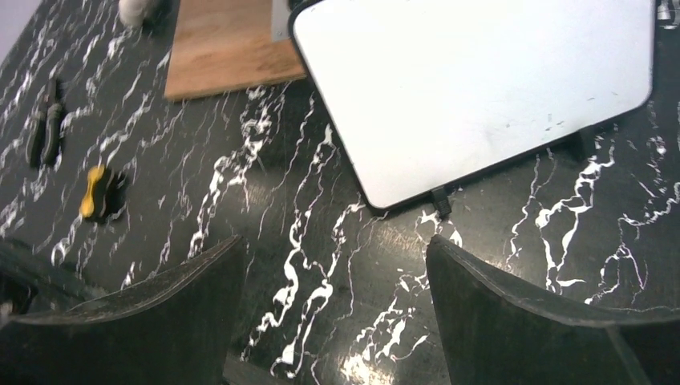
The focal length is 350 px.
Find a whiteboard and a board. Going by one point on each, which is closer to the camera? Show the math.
Whiteboard: pixel (459, 82), depth ≈ 31.1 cm
Board: pixel (228, 58), depth ≈ 50.4 cm
Depths: 31.1 < 50.4
Closer to the camera: whiteboard
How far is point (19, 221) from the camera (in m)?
0.529
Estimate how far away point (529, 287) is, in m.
0.090
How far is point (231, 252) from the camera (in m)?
0.124
